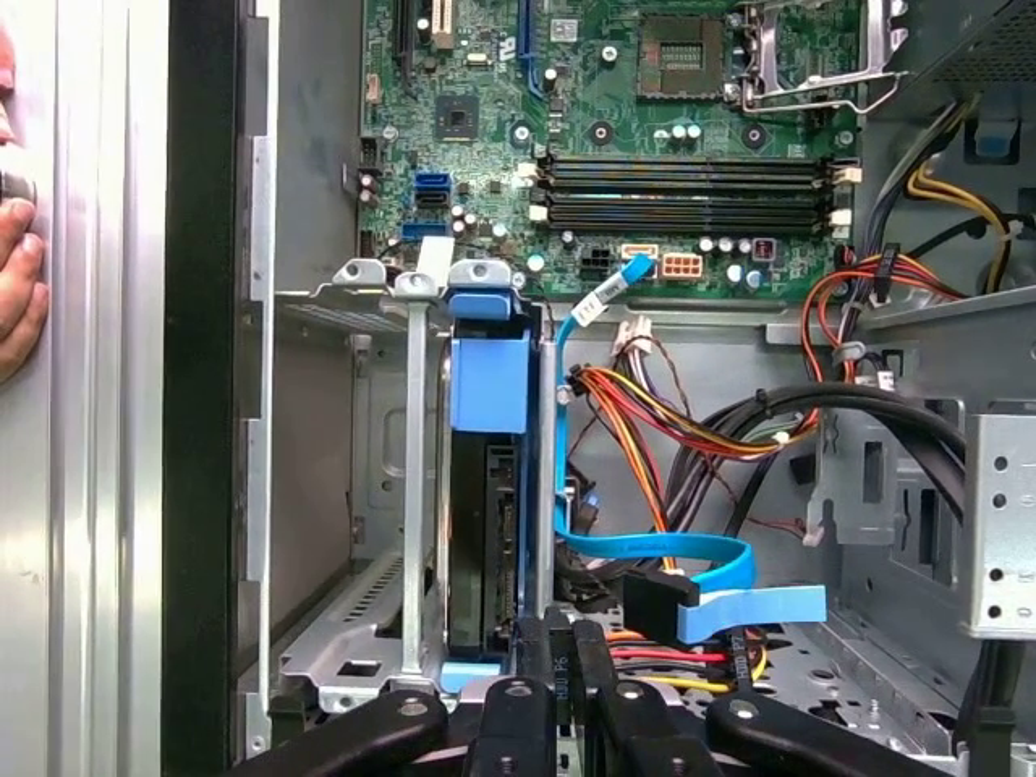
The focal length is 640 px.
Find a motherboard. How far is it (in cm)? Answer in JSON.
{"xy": [570, 136], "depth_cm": 31.9}
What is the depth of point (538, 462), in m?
0.193
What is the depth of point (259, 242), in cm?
17.5
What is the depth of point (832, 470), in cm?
27.6
